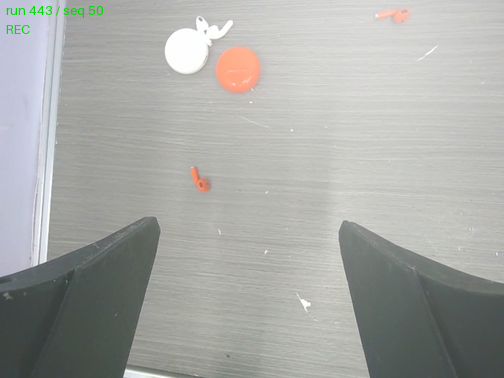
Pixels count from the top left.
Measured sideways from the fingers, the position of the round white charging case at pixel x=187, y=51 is 6.9 centimetres to the left.
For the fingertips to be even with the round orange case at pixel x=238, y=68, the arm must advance 22.4 centimetres.
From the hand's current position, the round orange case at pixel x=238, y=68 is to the left.
